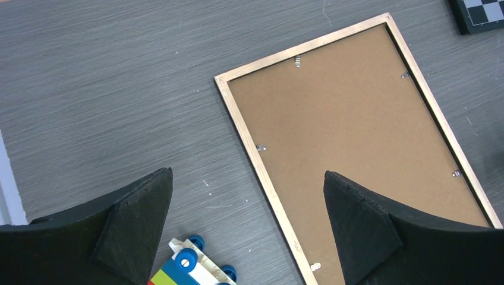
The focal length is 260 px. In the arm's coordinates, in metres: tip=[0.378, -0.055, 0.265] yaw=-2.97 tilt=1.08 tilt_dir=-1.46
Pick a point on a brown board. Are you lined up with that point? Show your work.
Brown board: pixel (342, 115)
Spot straight below the gripper: (231, 188)
Gap right in the picture ~ 0.178 m
Gap up in the picture ~ 0.118 m
Picture right, in the arm's axes = (cos(yaw), sin(yaw)) = (cos(-2.97), sin(-2.97)) = (-0.985, -0.171)
Picture up, in the arm's axes = (-sin(yaw), cos(yaw)) = (0.171, -0.985)
Move = gap right * picture right + gap up * picture up = 0.178 * (-0.985, -0.171) + 0.118 * (0.171, -0.985) = (-0.155, -0.147) m
Target = tip + move = (0.378, -0.055) + (-0.155, -0.147) = (0.223, -0.202) m
Length of the move = sqrt((-0.155)**2 + (-0.147)**2) = 0.214 m
Lined up (within 0.02 m)? 0.214 >= 0.02, so no
